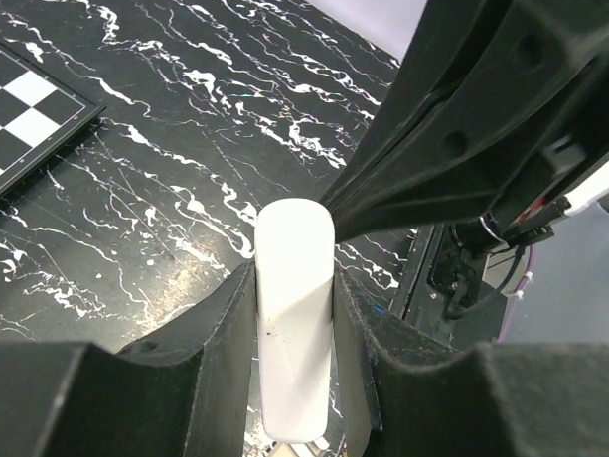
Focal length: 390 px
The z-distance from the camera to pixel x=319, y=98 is 562 millimetres.
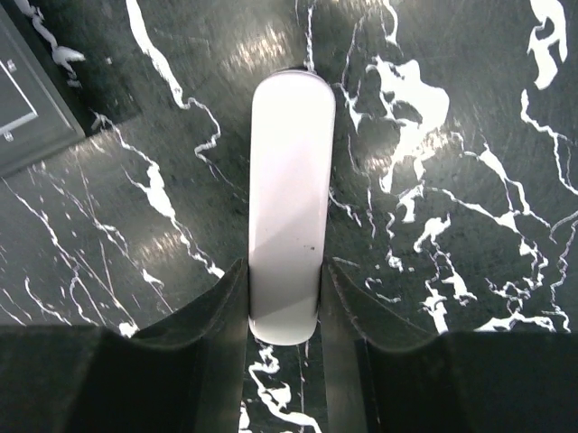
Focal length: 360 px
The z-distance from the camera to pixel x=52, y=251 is 196 millimetres.
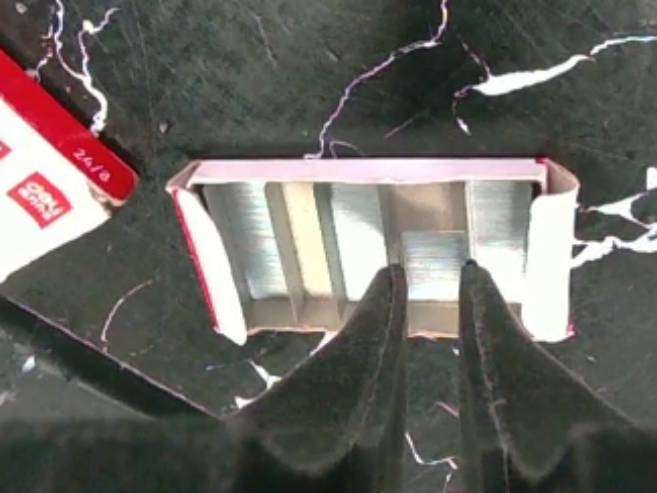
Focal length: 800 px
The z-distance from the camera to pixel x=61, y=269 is 189 millimetres.
